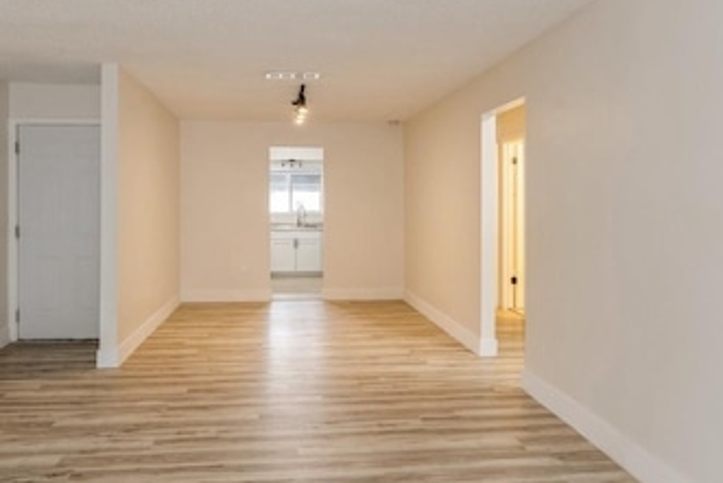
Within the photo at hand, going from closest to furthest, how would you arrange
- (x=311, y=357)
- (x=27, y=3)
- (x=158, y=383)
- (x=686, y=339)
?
1. (x=686, y=339)
2. (x=27, y=3)
3. (x=158, y=383)
4. (x=311, y=357)

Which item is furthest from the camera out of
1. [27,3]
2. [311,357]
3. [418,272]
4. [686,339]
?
[418,272]

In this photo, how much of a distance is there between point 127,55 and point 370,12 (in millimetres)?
2052

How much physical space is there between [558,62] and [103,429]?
3523 millimetres

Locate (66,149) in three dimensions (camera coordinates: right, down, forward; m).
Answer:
(-2.80, -0.87, 5.82)

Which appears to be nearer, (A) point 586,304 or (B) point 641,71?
(B) point 641,71

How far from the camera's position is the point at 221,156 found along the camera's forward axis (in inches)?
327

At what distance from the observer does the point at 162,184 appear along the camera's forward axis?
6976 millimetres

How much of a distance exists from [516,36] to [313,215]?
8292 mm

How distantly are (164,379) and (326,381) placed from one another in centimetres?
122

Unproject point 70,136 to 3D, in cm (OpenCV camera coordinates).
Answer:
(-275, -99, 581)

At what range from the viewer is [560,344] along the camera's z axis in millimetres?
4039

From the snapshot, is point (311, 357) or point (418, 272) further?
point (418, 272)

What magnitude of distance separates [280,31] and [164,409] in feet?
8.24

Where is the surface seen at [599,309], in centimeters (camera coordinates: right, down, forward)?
(128, 36, 353)

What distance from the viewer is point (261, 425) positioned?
382cm

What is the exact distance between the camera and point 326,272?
8652mm

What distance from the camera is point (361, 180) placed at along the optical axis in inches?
340

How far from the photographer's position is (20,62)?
4761 mm

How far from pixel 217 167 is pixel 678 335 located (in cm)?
654

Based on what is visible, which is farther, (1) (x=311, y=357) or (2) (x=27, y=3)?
(1) (x=311, y=357)

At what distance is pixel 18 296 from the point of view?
5.90 meters

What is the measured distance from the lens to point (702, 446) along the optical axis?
106 inches
